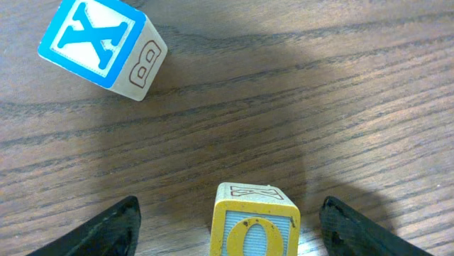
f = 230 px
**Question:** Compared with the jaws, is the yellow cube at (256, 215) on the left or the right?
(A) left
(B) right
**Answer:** B

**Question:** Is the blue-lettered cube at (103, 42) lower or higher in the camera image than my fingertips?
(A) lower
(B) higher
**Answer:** B

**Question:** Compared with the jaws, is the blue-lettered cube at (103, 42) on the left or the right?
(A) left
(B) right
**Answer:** A

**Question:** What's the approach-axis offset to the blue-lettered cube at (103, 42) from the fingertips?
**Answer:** 17 mm.

